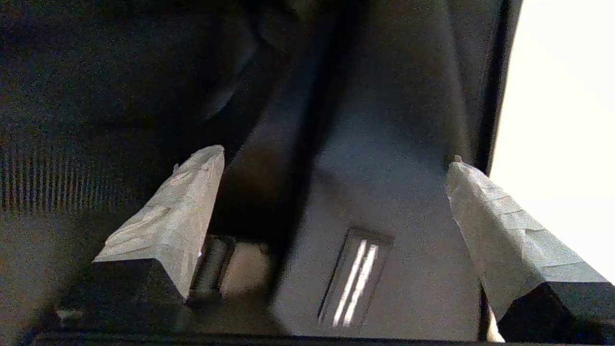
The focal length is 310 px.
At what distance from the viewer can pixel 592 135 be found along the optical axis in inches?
12.41

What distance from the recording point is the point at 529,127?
0.943 ft

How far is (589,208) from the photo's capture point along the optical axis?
325mm

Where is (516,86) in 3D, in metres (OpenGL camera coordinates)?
(0.186, 0.081, -0.276)

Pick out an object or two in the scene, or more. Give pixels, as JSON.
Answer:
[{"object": "black bag", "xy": [375, 168]}]

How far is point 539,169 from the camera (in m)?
0.30

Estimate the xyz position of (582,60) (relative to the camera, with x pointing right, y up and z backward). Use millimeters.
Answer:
(262, 112, -296)

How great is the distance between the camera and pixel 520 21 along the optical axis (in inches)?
10.57

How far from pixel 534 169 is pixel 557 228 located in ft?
0.23

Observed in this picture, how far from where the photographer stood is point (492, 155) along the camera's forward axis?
274 mm

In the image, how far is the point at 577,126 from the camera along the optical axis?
12.08 inches

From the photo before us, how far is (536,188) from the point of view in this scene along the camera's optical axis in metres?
0.30
